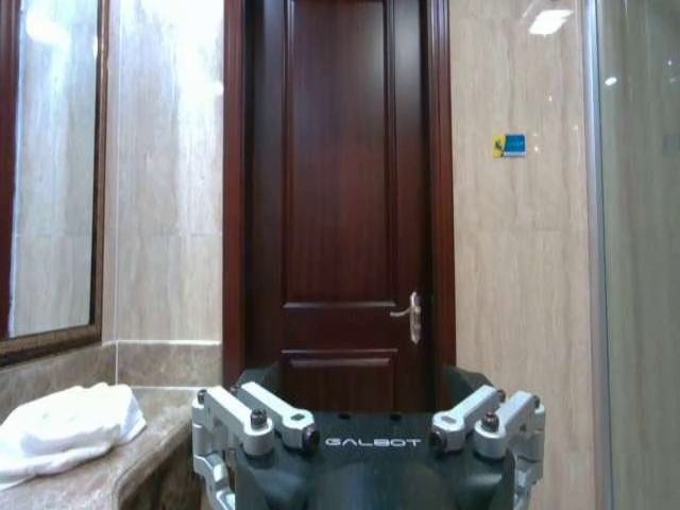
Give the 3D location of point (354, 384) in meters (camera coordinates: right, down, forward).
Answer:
(0.037, 0.357, 1.306)

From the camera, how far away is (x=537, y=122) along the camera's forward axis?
126.6 cm

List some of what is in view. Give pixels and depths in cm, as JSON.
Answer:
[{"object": "towel", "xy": [67, 431], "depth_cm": 69.0}]

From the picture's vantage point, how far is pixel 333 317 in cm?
131.5

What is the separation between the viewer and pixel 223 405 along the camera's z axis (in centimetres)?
15.1

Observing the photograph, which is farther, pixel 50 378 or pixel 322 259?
pixel 322 259

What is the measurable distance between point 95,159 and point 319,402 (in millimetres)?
975

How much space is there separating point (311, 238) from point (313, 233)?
17mm

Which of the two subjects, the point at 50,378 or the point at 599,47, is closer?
the point at 50,378

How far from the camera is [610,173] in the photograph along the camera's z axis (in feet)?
4.056

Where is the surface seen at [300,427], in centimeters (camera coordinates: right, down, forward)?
(-1.7, 4.9, 13.3)

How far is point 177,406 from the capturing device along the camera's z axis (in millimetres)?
1037

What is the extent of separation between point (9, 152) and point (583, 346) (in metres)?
2.100

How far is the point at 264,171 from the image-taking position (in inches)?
52.37

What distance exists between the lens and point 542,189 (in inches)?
49.39

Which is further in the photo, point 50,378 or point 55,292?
point 55,292

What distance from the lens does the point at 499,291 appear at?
48.54 inches

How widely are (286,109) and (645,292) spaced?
1.398 meters
